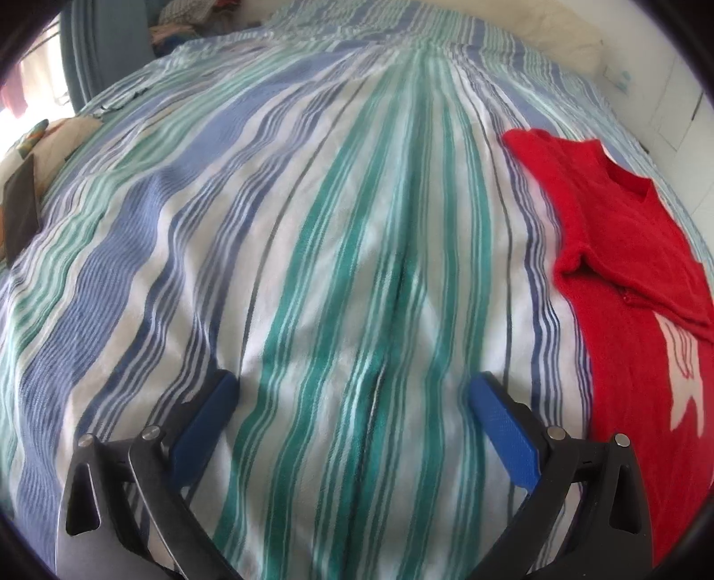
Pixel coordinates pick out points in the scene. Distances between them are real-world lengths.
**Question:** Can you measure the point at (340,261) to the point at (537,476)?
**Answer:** 10.0 cm or so.

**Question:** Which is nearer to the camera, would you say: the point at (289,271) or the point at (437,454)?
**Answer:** The point at (437,454) is closer.

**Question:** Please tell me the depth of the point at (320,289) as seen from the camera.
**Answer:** About 10.3 cm from the camera.

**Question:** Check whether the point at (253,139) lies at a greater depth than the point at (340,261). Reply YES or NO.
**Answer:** YES

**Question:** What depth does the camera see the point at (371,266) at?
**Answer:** That's 10.9 cm.

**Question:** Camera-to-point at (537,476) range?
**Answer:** Its depth is about 4.6 cm.

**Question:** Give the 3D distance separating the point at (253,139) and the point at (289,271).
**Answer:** Straight line: 11.8 cm.

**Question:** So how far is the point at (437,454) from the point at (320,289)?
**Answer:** Roughly 7.2 cm.

